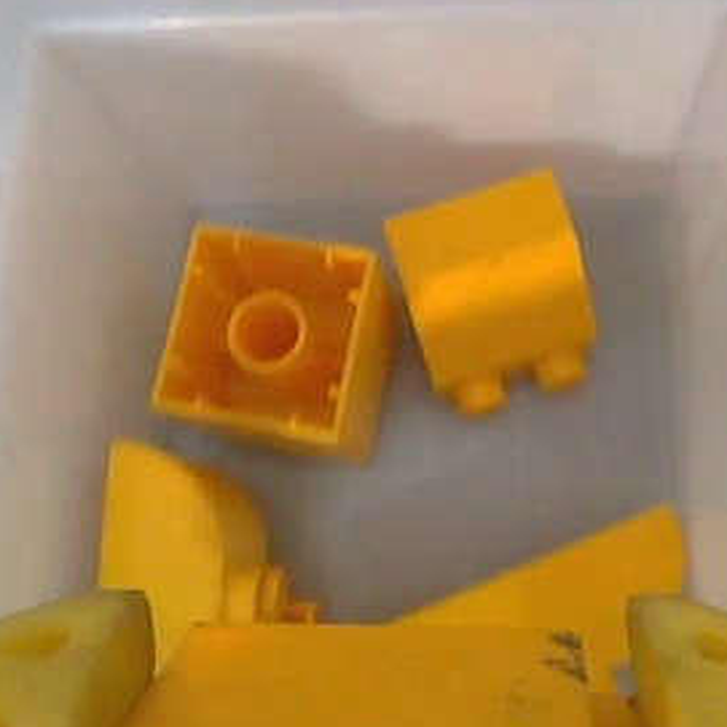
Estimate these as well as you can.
> Not the length, the width: how wide is the yellow lego near (492,261)?
(1) 3 centimetres
(2) 6 centimetres
(3) 2 centimetres
(4) 13 centimetres
(1) 3 centimetres
> Say the depth of the yellow lego near (492,261).
(1) 38 centimetres
(2) 79 centimetres
(3) 18 centimetres
(3) 18 centimetres
